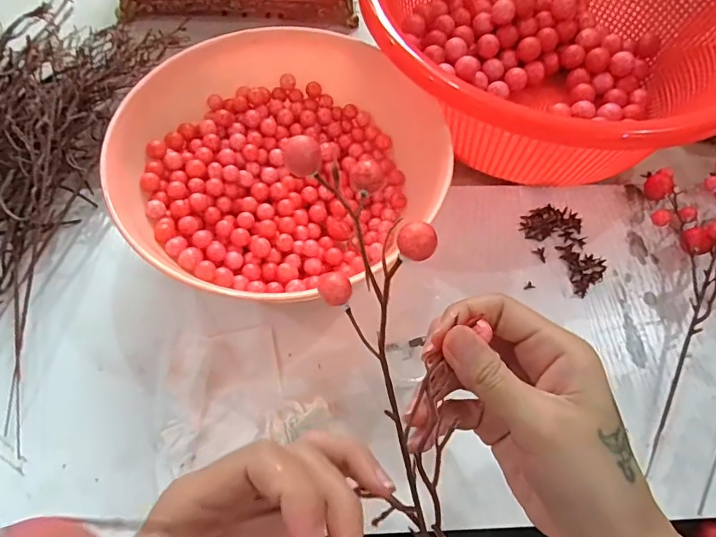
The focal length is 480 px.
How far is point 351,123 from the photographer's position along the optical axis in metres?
0.434

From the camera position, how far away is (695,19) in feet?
1.500

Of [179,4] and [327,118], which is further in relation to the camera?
[179,4]

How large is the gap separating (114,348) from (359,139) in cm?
26.5

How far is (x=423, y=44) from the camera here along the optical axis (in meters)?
0.478

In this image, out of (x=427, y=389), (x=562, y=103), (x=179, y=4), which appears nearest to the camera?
(x=427, y=389)

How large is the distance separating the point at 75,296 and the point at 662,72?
22.91 inches

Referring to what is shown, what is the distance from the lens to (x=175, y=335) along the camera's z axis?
0.359 metres

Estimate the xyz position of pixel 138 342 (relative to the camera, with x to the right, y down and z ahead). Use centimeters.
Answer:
(-16.6, 5.6, 36.1)

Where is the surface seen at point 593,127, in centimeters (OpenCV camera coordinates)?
(16.0, -9.6, 32.6)

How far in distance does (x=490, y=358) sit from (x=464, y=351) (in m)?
0.012

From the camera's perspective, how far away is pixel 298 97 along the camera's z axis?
432 mm

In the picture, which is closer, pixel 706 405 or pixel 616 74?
pixel 706 405

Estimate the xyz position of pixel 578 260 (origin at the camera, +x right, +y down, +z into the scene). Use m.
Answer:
(0.187, -0.007, 0.405)

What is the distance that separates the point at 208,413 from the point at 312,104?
275mm

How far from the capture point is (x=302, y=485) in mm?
160

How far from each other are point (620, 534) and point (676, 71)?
1.499 ft

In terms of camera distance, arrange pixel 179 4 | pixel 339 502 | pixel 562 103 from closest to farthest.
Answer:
pixel 339 502 < pixel 562 103 < pixel 179 4

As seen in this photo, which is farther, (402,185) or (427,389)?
(402,185)

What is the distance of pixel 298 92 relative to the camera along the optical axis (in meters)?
0.430

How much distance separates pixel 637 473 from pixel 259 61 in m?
0.398

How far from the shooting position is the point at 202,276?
1.074 ft

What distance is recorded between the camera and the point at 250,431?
33.1cm
